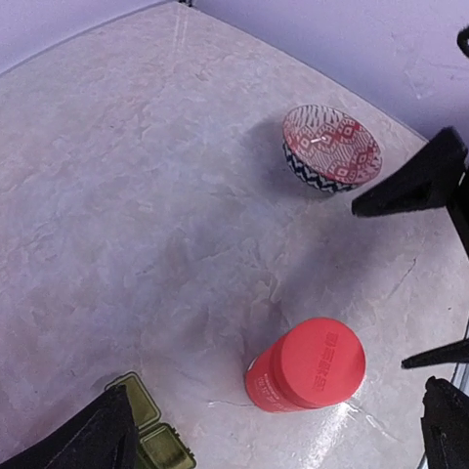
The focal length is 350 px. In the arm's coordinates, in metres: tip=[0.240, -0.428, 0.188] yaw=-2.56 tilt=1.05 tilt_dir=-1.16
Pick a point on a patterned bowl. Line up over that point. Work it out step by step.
Patterned bowl: pixel (332, 151)
Where the gripper would land: (214, 422)
Error right in the picture ≈ 0.121 m
Error up in the picture ≈ 0.299 m
Picture right, in the arm's axes = (cos(yaw), sin(yaw)) = (cos(-2.56), sin(-2.56)) = (-0.836, -0.549)
Picture up, in the arm's axes = (-sin(yaw), cos(yaw)) = (0.549, -0.836)
Move = error right · picture right + error up · picture up = 0.121 · (-0.836, -0.549) + 0.299 · (0.549, -0.836) = (0.063, -0.316) m
Target = tip + move = (0.240, -0.428) + (0.063, -0.316) = (0.303, -0.744) m
Length of the move = √(0.063² + (-0.316)²) = 0.322 m
Lined up to begin with (within 0.02 m)? 0.322 ≥ 0.02, so no
